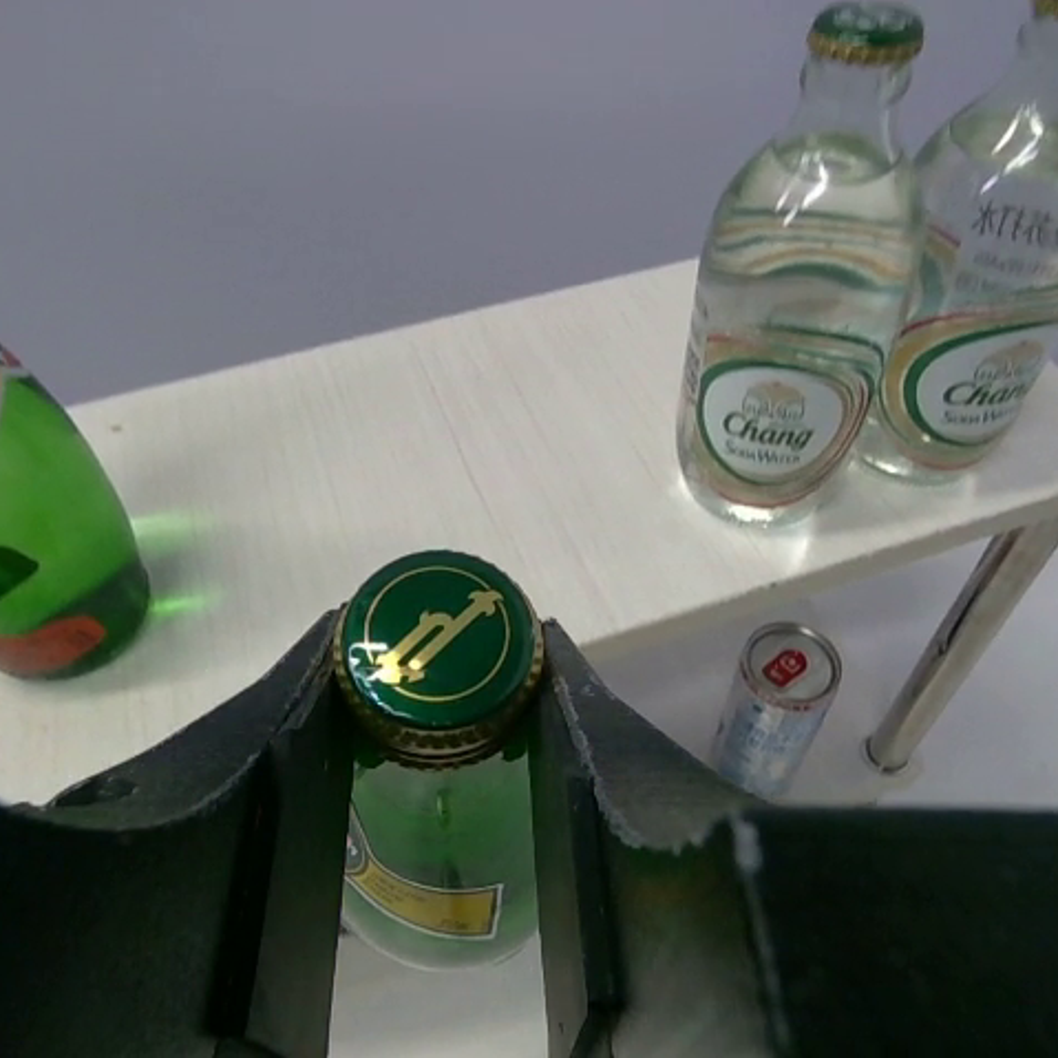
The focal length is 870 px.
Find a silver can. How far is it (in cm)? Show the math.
Location: (789, 665)
Opposite edges: (729, 693), (819, 723)
Size in the image = sqrt((819 - 729)^2 + (723 - 693)^2) = 95 px
True size: about 4.9 cm
Depth = focal length * true size / size in the image = 870 * 4.9 / 95 = 44.9 cm
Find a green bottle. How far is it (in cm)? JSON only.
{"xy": [440, 632], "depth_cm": 12.2}
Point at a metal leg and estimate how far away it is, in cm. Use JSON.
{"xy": [1021, 551], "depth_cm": 39.0}
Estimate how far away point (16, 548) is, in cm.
24.7
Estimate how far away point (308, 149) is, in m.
0.466
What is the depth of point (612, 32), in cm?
45.0
